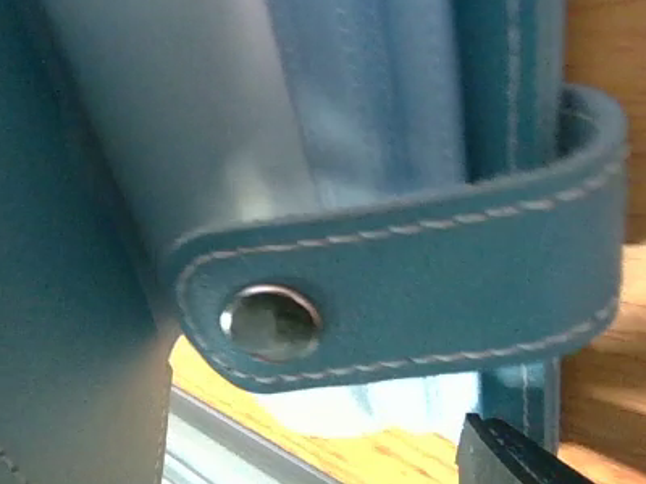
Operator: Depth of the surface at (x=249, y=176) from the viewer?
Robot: 80 mm
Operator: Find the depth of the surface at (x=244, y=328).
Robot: 65 mm
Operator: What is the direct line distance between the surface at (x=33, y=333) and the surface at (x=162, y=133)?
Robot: 30 mm
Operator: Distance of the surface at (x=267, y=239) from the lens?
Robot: 61 mm
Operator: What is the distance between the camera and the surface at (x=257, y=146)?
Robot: 77 mm
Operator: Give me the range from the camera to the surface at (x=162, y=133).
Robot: 82 mm
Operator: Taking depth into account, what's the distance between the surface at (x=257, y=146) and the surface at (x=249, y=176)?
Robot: 5 mm
